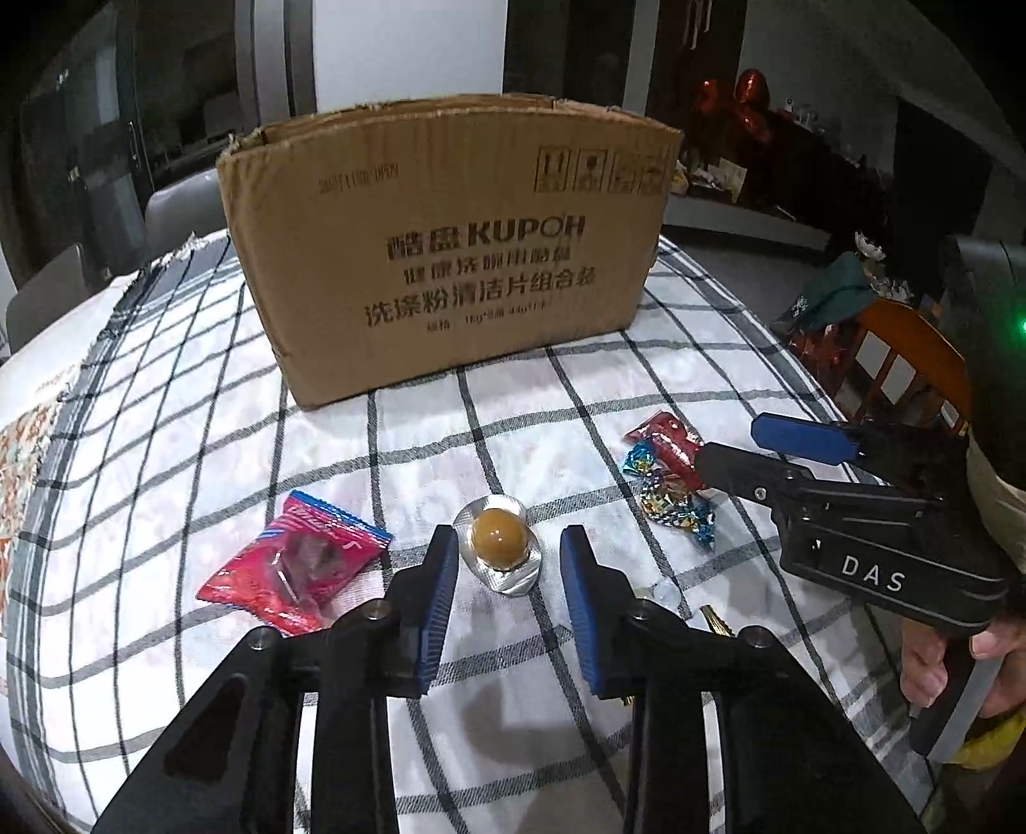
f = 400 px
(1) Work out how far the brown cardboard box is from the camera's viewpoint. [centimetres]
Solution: 16
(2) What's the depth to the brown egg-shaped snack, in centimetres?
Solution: 16
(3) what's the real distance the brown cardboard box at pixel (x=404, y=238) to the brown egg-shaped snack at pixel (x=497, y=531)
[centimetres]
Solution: 13
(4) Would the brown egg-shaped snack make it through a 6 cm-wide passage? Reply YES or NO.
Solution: YES
